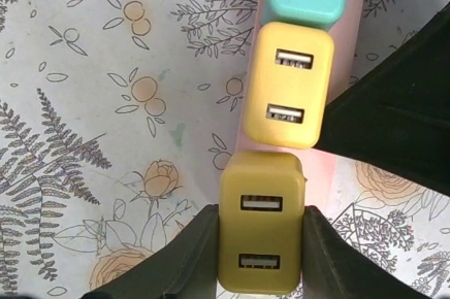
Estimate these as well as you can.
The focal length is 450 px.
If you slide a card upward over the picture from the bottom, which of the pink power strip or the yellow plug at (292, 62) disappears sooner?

the pink power strip

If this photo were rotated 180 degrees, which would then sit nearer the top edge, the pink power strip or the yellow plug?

the pink power strip

